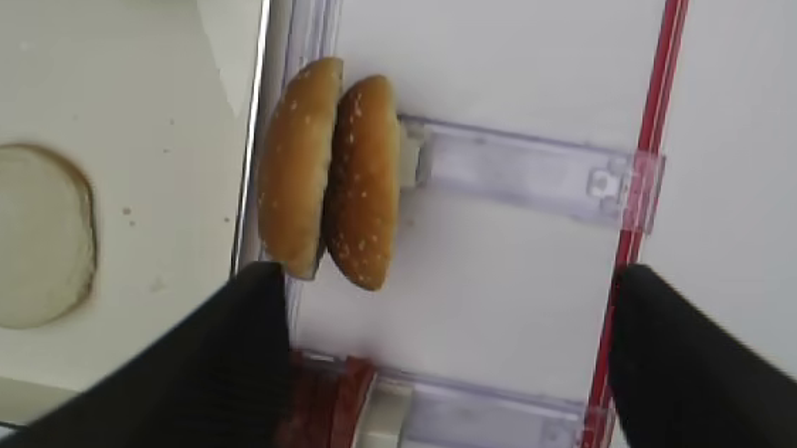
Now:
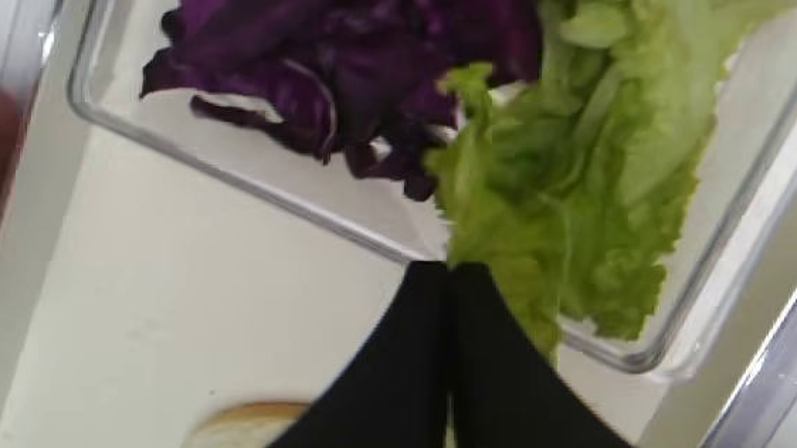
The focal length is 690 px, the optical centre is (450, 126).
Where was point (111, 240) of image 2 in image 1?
out of view
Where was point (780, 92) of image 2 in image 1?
out of view
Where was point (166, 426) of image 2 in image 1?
out of view
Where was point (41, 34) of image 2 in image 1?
out of view
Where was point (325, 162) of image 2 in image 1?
out of view
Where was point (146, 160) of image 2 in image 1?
out of view
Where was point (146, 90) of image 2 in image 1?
out of view
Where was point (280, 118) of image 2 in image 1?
out of view
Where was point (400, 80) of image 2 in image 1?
out of view
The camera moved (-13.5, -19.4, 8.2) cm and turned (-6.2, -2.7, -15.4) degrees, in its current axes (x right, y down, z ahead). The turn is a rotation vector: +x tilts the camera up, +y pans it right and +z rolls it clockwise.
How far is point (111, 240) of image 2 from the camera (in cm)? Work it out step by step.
In image 1: out of view, so can't triangulate
Estimated depth ≈ 27.1 cm
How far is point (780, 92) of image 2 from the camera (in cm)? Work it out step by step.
In image 1: out of view, so can't triangulate
Estimated depth ≈ 22.4 cm
